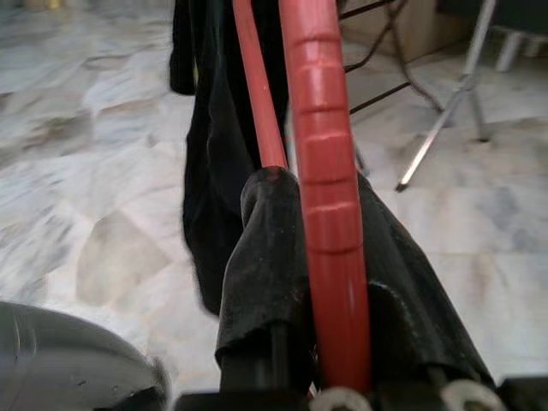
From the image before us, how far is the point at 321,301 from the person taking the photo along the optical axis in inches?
2.45

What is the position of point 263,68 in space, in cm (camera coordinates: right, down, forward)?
(-0.5, -5.6, 14.7)

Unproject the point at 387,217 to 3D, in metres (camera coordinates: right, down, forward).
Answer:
(0.025, 0.004, 0.076)

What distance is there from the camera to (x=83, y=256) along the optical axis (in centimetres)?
105.7

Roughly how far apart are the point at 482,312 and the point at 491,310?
0.024 metres

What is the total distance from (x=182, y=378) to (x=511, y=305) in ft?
2.711

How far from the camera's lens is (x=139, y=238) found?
3.594 feet

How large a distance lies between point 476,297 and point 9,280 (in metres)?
1.319

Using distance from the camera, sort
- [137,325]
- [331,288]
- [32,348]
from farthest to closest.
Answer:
1. [137,325]
2. [32,348]
3. [331,288]

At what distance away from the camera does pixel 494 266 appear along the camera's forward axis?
93.3 centimetres

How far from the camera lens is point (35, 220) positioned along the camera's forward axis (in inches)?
47.12

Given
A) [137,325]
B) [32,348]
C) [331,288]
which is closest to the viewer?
[331,288]

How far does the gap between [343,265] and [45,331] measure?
0.972ft

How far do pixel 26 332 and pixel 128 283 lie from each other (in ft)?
2.539

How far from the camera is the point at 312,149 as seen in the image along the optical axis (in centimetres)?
6.5

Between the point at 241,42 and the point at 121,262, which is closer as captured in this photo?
the point at 241,42

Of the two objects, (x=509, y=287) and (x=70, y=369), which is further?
(x=509, y=287)

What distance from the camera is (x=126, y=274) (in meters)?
0.997

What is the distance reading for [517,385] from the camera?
2.55 inches

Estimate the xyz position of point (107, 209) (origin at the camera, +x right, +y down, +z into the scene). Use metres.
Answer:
(-0.594, 0.037, 1.205)

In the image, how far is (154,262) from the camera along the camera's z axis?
102.3cm

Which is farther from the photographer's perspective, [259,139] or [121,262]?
[121,262]

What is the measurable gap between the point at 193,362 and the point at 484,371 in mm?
862
